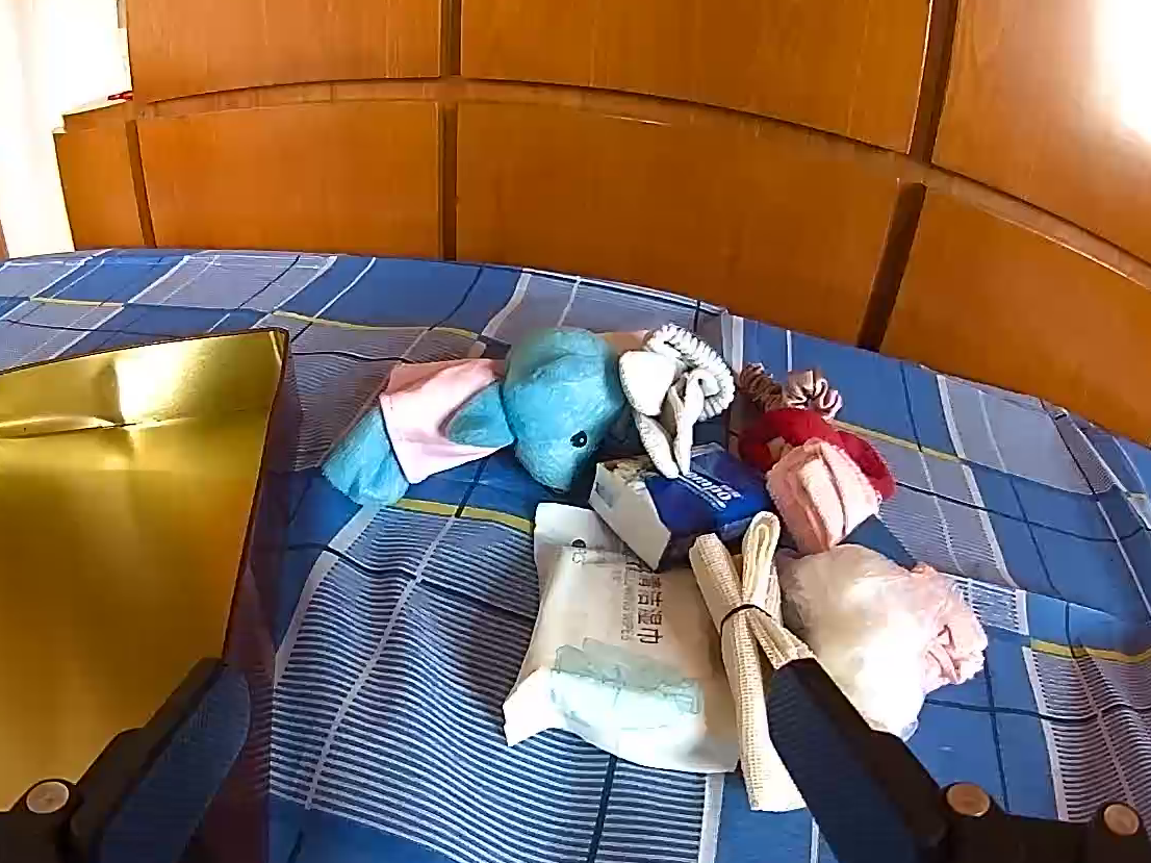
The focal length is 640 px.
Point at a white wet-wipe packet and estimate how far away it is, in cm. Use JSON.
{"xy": [622, 663], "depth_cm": 20.8}
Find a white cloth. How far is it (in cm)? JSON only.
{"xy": [749, 635], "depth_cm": 19.8}
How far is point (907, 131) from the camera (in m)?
0.367
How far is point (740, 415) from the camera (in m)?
0.359
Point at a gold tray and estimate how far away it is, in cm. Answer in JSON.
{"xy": [44, 546], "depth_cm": 26.6}
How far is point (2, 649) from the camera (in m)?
0.216
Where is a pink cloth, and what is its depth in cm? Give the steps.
Location: (419, 400)
Edges: (439, 363), (446, 469)
Apparent size = sqrt((446 - 439)**2 + (469 - 363)**2) = 106 px
Real size ~ 4.8 cm
Distance = focal length * real size / apparent size = 640 * 4.8 / 106 = 29.0 cm
